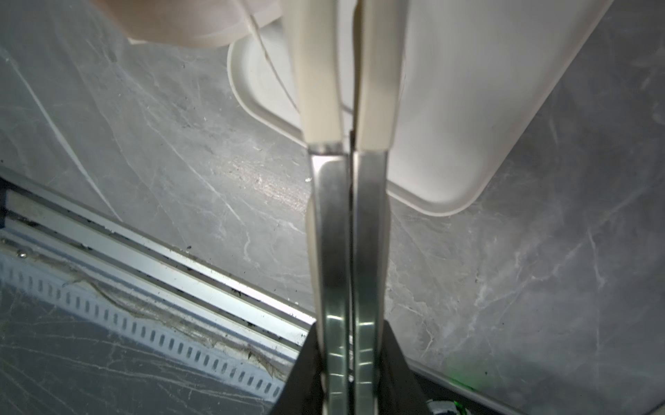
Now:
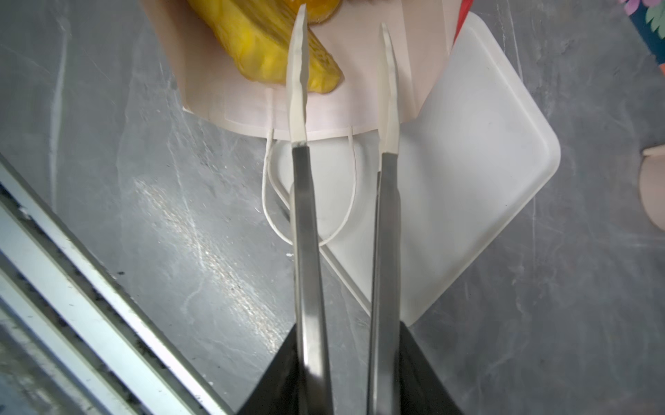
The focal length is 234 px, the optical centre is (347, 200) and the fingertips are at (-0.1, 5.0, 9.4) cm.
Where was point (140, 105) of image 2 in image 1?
[104, 98]
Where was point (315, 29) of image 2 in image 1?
out of view
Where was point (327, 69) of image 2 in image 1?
out of view
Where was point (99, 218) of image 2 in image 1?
[149, 213]
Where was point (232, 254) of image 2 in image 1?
[257, 201]
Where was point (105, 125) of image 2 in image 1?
[98, 133]
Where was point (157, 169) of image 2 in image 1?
[156, 152]
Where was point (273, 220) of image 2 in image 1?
[275, 153]
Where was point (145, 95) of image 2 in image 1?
[100, 84]
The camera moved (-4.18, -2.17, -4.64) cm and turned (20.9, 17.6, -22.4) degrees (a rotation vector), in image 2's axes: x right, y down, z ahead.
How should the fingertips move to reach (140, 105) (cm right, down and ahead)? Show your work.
In image 1: (104, 98)
Lens distortion: small
Corrected for the turn = (104, 98) rotated by (-20.9, -17.6, 22.4) degrees = (30, 52)
Parallax in x = 30 − 140 = -110 px
Pixels from centre = 30 − 347 = -317 px
Depth = (focal length × move right − pixels from centre × move ahead) / parallax = (234 × (-4.18) − (-317) × (-4.64)) / (-110) = (-978.12 − 1470.88) / (-110) = -2449 / (-110) = 22.3 cm
Right of the camera ≈ -20.0 cm
Down from the camera ≈ -8.5 cm
Offset = (right, down, depth) − fingertips = (-20.0, -8.5, 22.3) − (-0.1, 5.0, 9.4) = (-19.9, -13.5, 12.9) cm
Between the fingers? no
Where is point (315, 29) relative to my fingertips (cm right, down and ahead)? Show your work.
In image 1: out of view, so can't triangulate
Depth ≈ 24.1 cm
Right of the camera ≈ -3.4 cm
Down from the camera ≈ -16.7 cm
Offset = (right, down, depth) − fingertips = (-3.4, -16.7, 24.1) − (-0.1, 5.0, 9.4) = (-3.3, -21.7, 14.7) cm
Between the fingers? no
